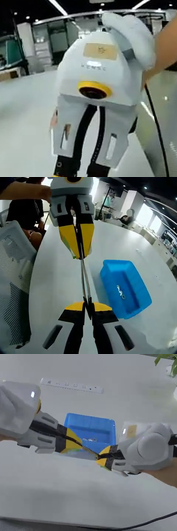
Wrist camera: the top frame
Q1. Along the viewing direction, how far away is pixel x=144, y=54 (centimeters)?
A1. 13.8 centimetres

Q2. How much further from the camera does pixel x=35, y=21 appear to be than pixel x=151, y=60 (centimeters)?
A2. 497.5 centimetres

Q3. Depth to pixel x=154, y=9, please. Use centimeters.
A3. 551.3 centimetres

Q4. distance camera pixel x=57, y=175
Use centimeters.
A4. 16.8 centimetres

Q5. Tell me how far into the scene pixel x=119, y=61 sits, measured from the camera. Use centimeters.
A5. 13.3 centimetres

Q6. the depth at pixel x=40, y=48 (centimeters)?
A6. 530.7 centimetres

